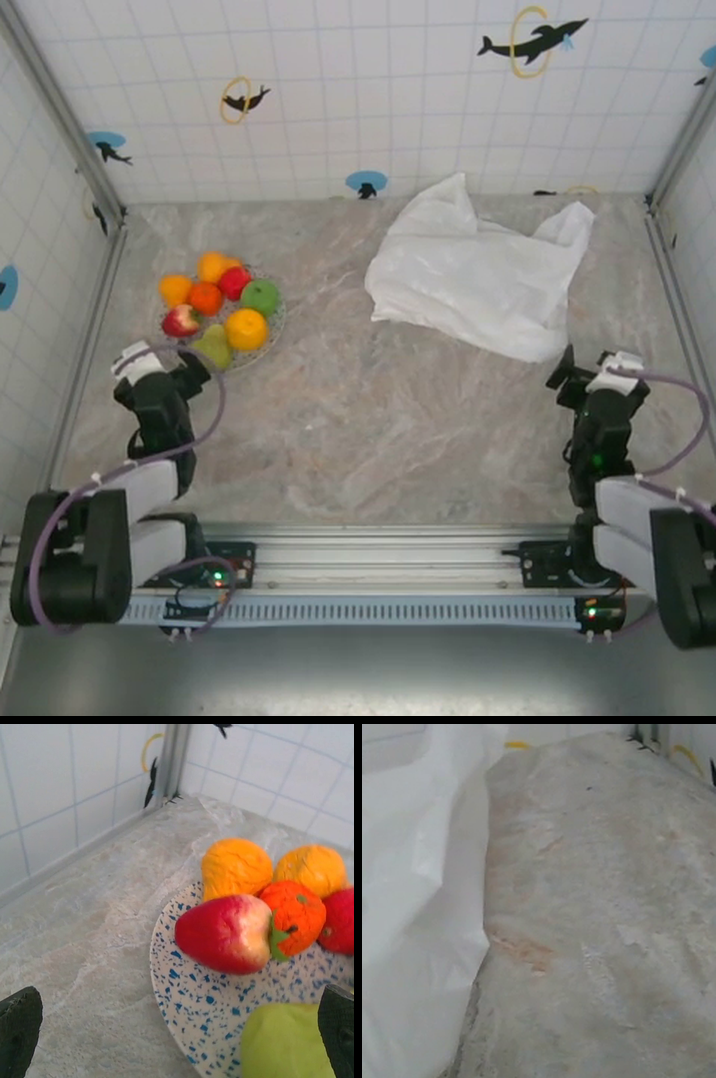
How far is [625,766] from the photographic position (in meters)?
0.471

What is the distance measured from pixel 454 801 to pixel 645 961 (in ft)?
0.428

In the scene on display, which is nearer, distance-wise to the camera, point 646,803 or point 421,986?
point 421,986

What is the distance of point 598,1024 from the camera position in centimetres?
24.2

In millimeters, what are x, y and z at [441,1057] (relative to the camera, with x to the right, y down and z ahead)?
(-41, 66, 220)

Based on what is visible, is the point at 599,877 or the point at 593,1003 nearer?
the point at 593,1003

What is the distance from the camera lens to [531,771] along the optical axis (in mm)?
489

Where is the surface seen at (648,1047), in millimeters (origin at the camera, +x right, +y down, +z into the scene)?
(48, 65, 228)

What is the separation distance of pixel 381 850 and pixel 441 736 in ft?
0.272

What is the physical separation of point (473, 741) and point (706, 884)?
165mm

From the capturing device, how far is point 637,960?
0.272 m

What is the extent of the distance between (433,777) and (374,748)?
0.279 metres

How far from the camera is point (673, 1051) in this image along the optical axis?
22.5cm

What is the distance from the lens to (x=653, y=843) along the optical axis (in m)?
0.361

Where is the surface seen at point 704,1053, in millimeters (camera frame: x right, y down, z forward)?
(72, 66, 222)

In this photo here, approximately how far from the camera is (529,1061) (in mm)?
231

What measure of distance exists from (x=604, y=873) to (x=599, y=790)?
125 mm

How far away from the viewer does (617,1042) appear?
233 millimetres

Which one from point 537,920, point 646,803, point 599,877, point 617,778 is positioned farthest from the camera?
point 617,778

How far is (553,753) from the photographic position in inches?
20.42

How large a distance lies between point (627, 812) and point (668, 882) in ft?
0.324

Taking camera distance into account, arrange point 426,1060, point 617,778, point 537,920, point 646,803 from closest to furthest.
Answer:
point 426,1060, point 537,920, point 646,803, point 617,778

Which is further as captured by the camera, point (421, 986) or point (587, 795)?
point (587, 795)
